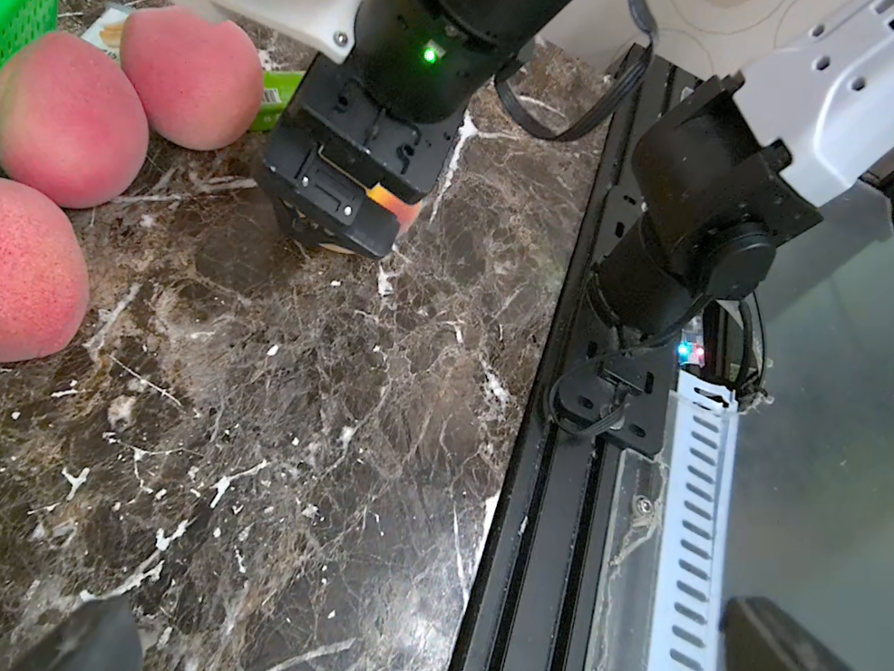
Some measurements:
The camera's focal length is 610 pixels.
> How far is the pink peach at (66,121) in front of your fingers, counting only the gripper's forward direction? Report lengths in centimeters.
23.0 cm or so.
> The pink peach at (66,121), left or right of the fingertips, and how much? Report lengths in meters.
0.172 m to the left, more or less.
